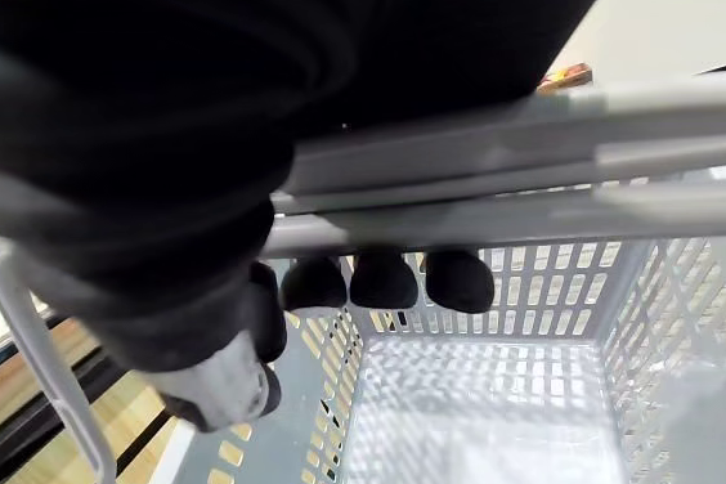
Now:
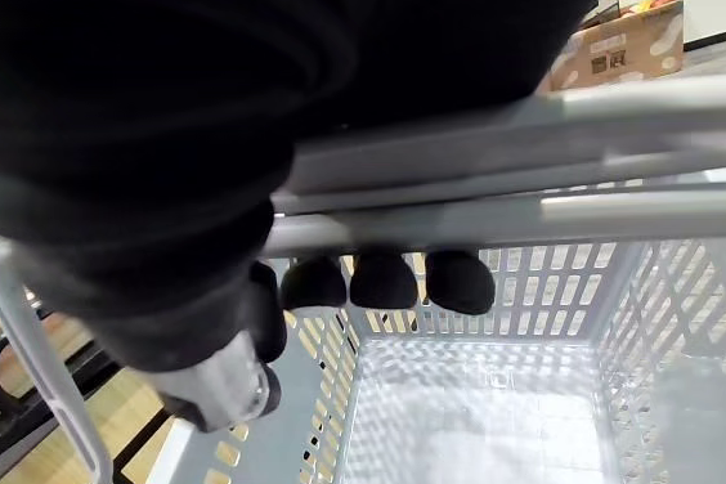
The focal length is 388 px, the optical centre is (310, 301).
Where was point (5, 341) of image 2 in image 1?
out of view
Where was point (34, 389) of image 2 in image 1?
out of view
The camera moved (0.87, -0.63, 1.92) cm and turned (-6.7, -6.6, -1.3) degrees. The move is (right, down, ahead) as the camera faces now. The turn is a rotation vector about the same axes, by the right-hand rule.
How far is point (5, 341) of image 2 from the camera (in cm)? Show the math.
In image 1: out of view, so can't triangulate
Depth by eye ≈ 38.1 cm
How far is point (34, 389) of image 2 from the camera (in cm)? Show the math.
In image 1: out of view, so can't triangulate
Depth by eye ≈ 40.7 cm
